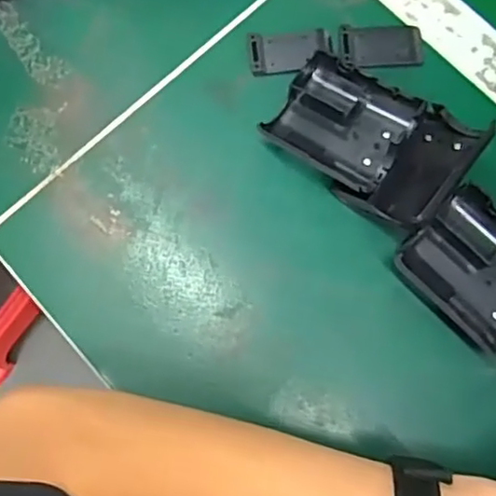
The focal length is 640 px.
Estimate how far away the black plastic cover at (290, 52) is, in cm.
42.2
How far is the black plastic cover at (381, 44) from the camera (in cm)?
42.2
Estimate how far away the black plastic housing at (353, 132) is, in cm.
39.2
